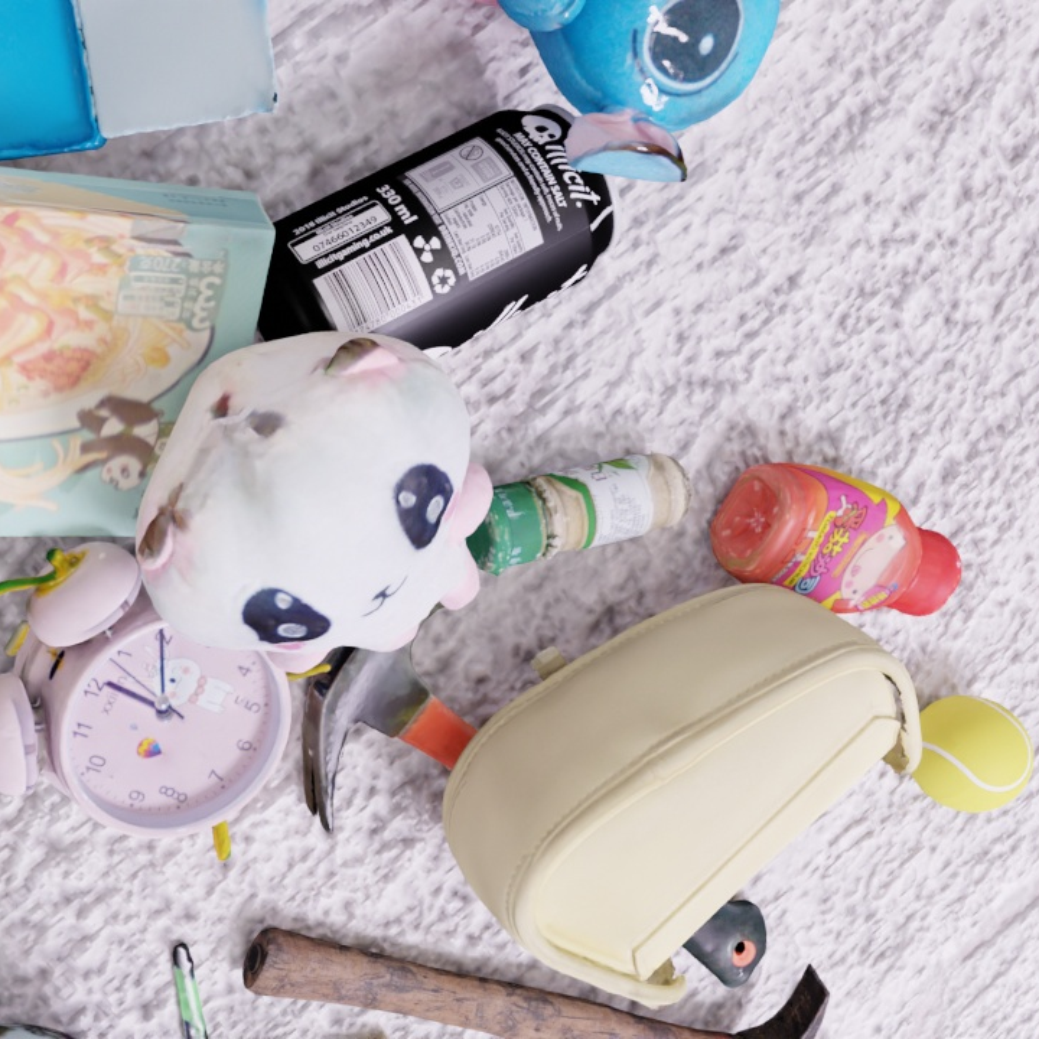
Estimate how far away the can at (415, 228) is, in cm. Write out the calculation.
Opposite edges: (261, 338), (594, 173)
True size parallel to the image plane: about 15.6 cm
Apparent size = sqrt((594 - 261)^2 + (338 - 173)^2) = 372 px
Focal length: about 1320 px
Depth = focal length * true size / apparent size = 1320 * 15.6 / 372 = 55.4 cm
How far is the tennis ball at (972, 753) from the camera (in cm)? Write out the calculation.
Opposite edges: (912, 773), (1032, 773)
True size parallel to the image plane: about 6.7 cm
Apparent size = 1032 - 912 = 120 px
Depth = focal length * true size / apparent size = 1320 * 6.7 / 120 = 73.7 cm
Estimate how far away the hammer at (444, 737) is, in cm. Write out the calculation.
Opposite edges: (312, 678), (730, 985)
True size parallel to the image plane: about 26.7 cm
Apparent size = sqrt((730 - 312)^2 + (985 - 678)^2) = 519 px
Depth = focal length * true size / apparent size = 1320 * 26.7 / 519 = 67.9 cm
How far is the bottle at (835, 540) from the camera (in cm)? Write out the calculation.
Opposite edges: (720, 504), (959, 583)
True size parallel to the image plane: about 13.1 cm
Apparent size = sqrt((959 - 720)^2 + (583 - 504)^2) = 252 px
Depth = focal length * true size / apparent size = 1320 * 13.1 / 252 = 68.6 cm
